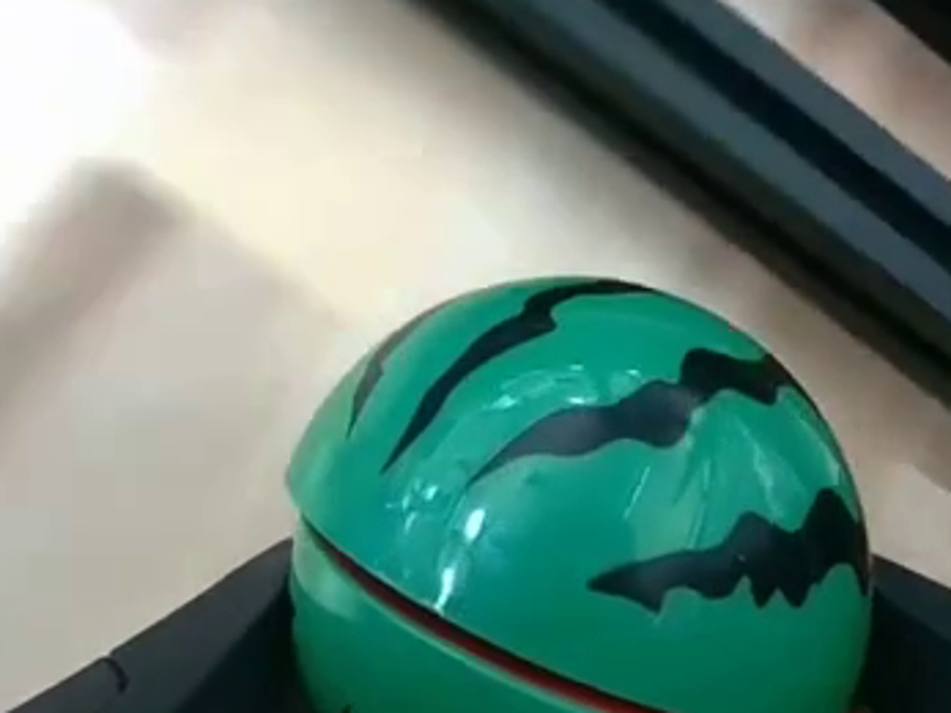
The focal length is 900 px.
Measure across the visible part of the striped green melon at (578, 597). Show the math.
True span: about 5.2 cm
Edges: (295, 611), (867, 584)
Span in the image = sqrt((867 - 295)^2 + (611 - 584)^2) = 573 px
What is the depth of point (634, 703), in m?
0.072
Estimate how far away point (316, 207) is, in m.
0.136
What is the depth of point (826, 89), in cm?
13.3
